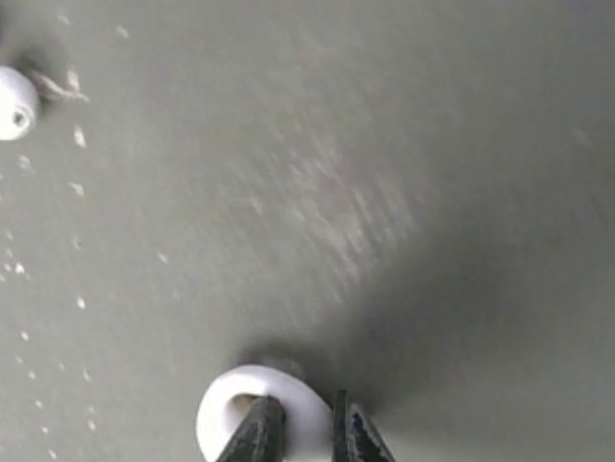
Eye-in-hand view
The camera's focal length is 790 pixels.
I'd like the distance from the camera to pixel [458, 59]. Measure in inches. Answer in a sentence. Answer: Pixel [458, 59] is at a depth of 4.4 inches.
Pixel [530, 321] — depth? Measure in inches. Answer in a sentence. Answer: The z-distance from the camera to pixel [530, 321] is 4.8 inches.
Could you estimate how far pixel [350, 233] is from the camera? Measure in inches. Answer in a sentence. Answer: Along the camera's viewing axis, pixel [350, 233] is 5.2 inches out.
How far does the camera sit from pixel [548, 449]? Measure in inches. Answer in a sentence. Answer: The camera depth at pixel [548, 449] is 5.1 inches.
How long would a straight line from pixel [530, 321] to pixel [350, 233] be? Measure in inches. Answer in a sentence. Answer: A string stretched from pixel [530, 321] to pixel [350, 233] would measure 1.3 inches.
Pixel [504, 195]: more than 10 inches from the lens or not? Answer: no
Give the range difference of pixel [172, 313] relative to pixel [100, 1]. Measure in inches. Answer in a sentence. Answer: From the viewpoint, pixel [172, 313] is farther than pixel [100, 1] by approximately 1.0 inches.
